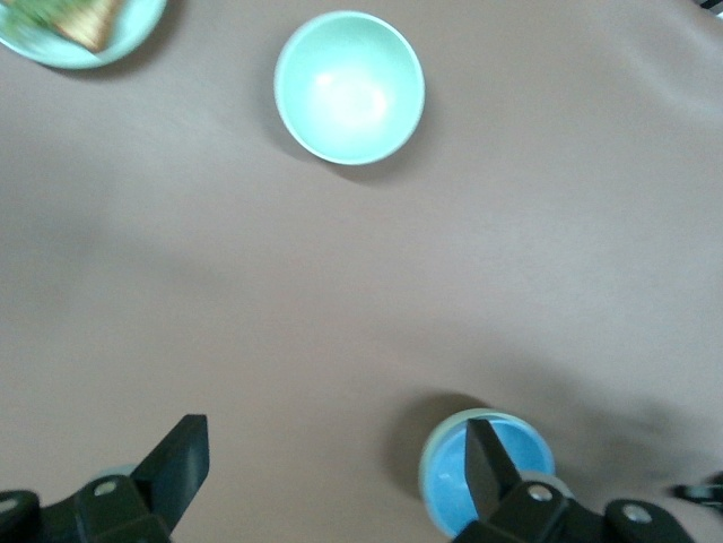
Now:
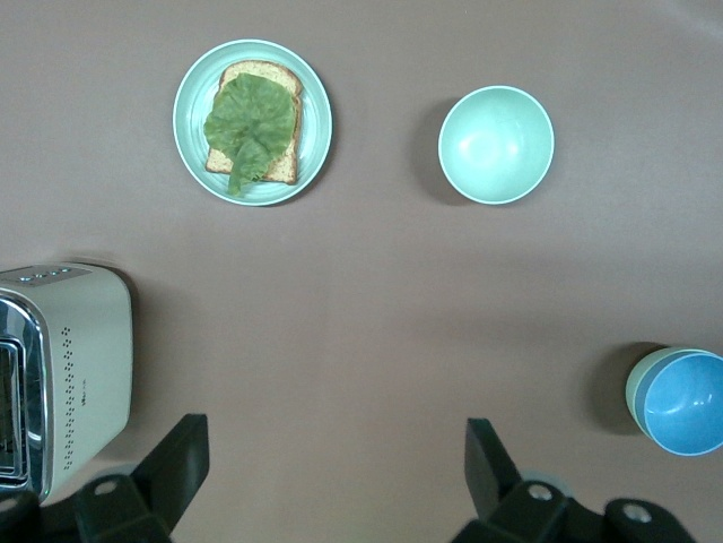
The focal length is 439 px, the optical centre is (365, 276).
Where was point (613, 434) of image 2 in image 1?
[403, 495]
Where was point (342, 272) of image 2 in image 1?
[133, 190]
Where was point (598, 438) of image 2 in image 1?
[384, 494]
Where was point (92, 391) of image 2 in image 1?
out of view
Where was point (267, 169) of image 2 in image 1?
[59, 14]
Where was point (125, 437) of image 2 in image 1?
out of view
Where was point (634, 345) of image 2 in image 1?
[455, 395]
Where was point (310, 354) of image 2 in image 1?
[59, 281]
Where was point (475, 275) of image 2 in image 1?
[294, 250]
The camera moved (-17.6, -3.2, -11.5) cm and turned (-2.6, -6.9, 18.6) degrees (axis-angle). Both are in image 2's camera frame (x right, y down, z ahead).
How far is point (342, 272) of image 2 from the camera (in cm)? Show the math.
Match in image 1: (133, 190)
Lens distortion: small
Without the rotation = (133, 190) rotated by (2.6, 6.9, -18.6) degrees = (178, 242)
Parallax in x = 178 - 342 = -164 px
Pixels from centre = 178 - 365 = -187 px
Depth = (focal length * move right - pixels from centre * move ahead) / parallax = (439 * (-17.6) - (-187) * (-11.5)) / (-164) = (-7726.4 - 2150.5) / (-164) = -9876.9 / (-164) = 60.2 cm
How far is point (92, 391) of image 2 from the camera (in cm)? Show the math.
Match in image 1: out of view, so can't triangulate
Estimated depth ≈ 51.8 cm
